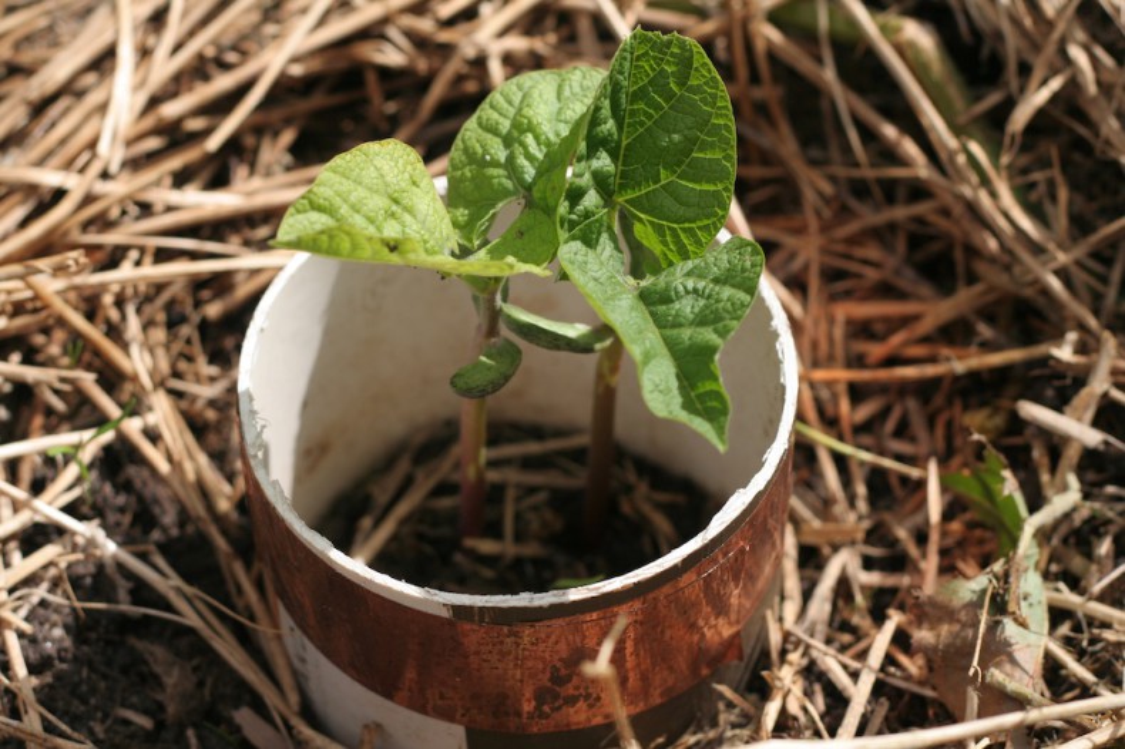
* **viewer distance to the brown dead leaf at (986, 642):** 410 mm
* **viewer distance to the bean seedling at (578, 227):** 370 mm
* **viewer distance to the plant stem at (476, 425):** 415 mm
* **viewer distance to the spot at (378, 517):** 474 mm
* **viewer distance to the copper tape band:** 359 mm
